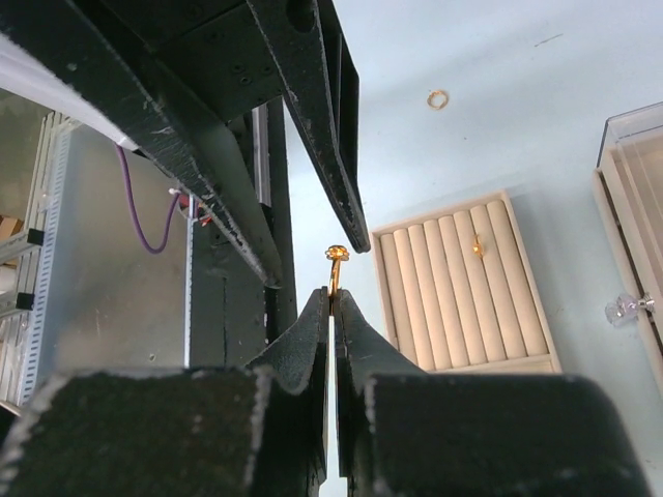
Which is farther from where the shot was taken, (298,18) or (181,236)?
(181,236)

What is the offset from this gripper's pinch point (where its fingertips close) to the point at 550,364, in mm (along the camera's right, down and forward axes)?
(171, 73, 168)

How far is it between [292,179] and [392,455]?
492mm

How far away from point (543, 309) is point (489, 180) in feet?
0.444

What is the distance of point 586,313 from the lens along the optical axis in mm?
324

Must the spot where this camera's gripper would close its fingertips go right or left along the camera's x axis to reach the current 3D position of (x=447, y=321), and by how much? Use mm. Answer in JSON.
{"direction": "right", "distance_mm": 100}

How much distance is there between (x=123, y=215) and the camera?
2.143 ft

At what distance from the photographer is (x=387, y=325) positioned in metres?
0.375

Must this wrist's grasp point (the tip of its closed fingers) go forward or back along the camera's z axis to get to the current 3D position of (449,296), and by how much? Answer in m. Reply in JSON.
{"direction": "forward", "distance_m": 0.216}

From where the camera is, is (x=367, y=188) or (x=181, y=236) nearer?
(x=367, y=188)

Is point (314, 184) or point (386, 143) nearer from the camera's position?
point (386, 143)

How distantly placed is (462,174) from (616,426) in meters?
0.397

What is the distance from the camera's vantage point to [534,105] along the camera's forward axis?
15.29 inches

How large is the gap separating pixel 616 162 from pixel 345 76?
225mm

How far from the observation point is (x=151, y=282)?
0.577 m

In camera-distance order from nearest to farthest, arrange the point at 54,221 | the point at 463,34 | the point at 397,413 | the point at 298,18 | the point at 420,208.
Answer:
the point at 397,413 → the point at 298,18 → the point at 420,208 → the point at 463,34 → the point at 54,221

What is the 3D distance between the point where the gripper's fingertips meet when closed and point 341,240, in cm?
30.2

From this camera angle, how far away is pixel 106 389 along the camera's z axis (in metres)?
0.034

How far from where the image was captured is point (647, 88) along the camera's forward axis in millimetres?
346

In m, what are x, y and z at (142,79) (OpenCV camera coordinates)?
(-0.055, -0.049, 0.114)

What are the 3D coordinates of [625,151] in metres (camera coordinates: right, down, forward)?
(0.203, -0.070, 0.282)

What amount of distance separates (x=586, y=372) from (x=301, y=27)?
328 millimetres

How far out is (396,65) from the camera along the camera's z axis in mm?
478

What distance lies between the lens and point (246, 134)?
1.814 ft

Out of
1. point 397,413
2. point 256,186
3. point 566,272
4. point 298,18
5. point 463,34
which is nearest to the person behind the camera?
point 397,413

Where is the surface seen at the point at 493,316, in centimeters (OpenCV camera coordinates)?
(13.4, 5.6, 34.4)

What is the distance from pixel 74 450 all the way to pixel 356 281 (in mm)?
400
